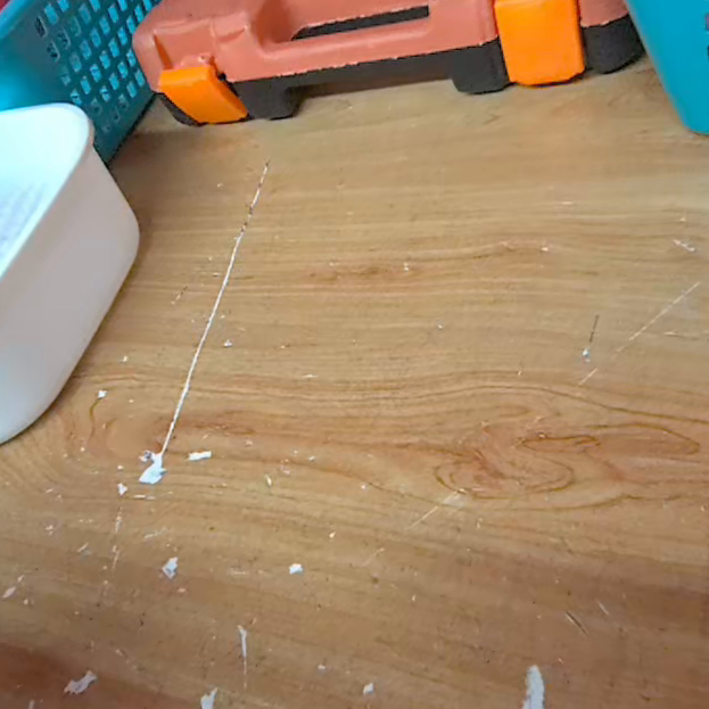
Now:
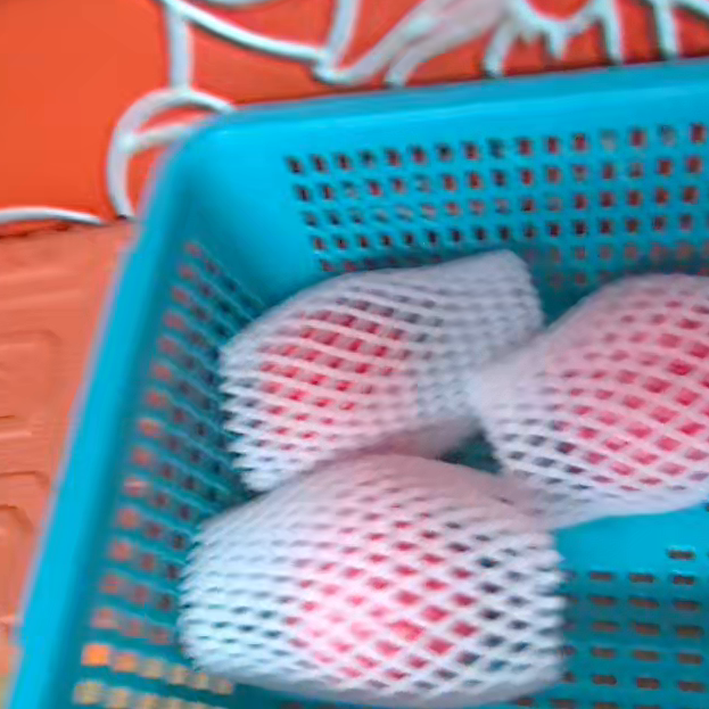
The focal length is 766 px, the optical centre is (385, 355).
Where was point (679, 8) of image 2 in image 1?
out of view
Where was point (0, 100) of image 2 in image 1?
out of view
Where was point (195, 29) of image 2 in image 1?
out of view
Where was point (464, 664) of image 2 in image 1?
out of view
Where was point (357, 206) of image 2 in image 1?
out of view
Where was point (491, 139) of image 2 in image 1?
out of view
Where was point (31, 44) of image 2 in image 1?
out of view
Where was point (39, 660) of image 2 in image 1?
out of view
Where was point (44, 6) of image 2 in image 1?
out of view
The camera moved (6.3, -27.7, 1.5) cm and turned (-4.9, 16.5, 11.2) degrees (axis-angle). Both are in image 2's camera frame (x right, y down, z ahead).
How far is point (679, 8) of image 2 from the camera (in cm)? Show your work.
Same point in image 1: out of view, so can't triangulate
Estimated depth ≈ 29.2 cm
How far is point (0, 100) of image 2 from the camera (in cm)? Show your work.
Same point in image 1: out of view, so can't triangulate
Estimated depth ≈ 33.8 cm
